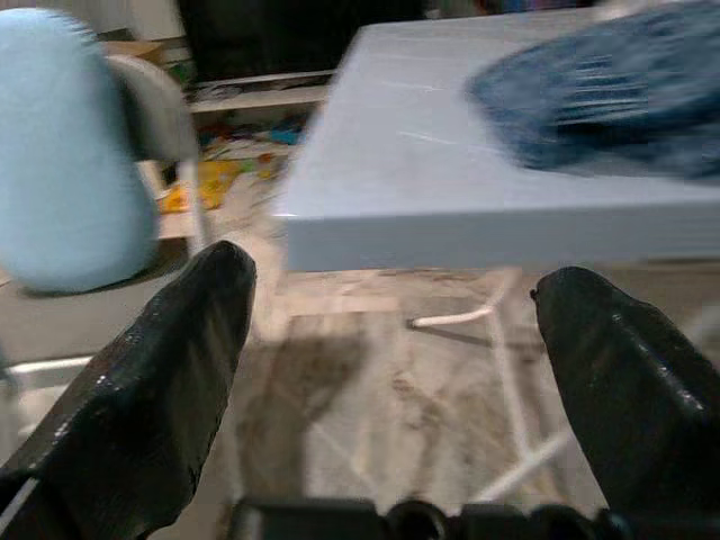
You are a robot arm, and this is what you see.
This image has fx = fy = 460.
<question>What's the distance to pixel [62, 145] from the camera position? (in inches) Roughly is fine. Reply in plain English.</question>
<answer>The estimated depth of pixel [62, 145] from the camera is 29 in.</answer>
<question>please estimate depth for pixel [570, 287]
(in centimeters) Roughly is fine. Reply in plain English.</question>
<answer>Seen from the camera, pixel [570, 287] lies at a depth of 9 cm.</answer>
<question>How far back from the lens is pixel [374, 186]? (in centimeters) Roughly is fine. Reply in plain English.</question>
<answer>The depth of pixel [374, 186] is 28 cm.</answer>
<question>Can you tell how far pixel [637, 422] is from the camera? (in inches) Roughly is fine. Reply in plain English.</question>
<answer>Seen from the camera, pixel [637, 422] lies at a depth of 3 in.</answer>
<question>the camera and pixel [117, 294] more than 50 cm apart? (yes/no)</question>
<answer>Yes.</answer>
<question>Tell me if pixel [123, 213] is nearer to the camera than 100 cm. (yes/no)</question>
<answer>Yes.</answer>
